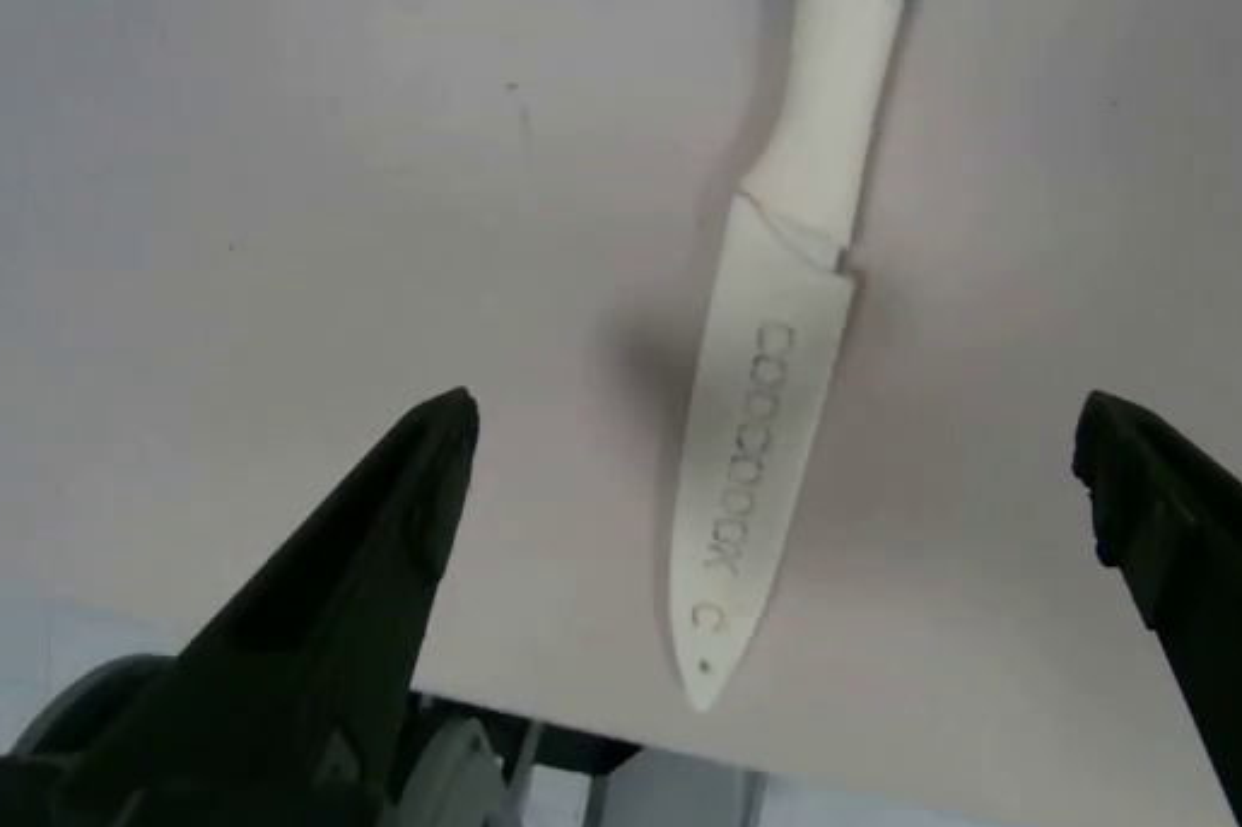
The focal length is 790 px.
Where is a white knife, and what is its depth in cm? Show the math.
Pixel: (782, 285)
Opposite edges: (706, 336), (833, 362)
Apparent span = sqrt((833 - 706)^2 + (362 - 336)^2) = 130 px
True span: about 2.5 cm
Depth = focal length * true span / apparent span = 790 * 2.5 / 130 = 15.2 cm
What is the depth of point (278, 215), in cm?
14.9
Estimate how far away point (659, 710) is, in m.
0.184
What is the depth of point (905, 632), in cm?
17.4
